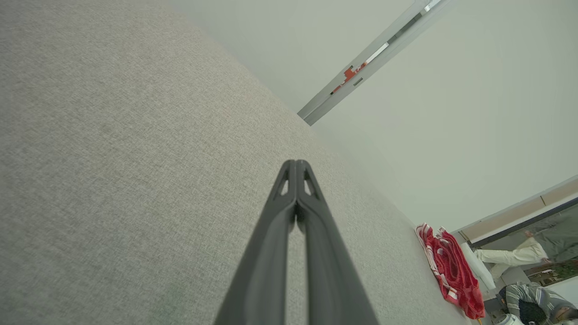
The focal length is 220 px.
Any idea how far the garment located at (452, 271) is from point (185, 240), in inches? A rough figure will do. Answer: Roughly 24 in.
Checking: how far is the garment located at (452, 271) from my camera right now, in inches? A rough figure will do. Answer: Roughly 20 in.
From where this photo was taken, how far away is point (372, 160), in inches? A rough figure will do. Answer: Roughly 36 in.
Please give distance of point (503, 162) from point (211, 99). I need it in inches. A rough figure will do. Answer: Roughly 44 in.
Camera distance of point (185, 240), in inches? A rough figure will do. Answer: Roughly 7 in.
What depth does the camera see point (503, 162) at, in inches? A rough figure will do. Answer: Roughly 34 in.
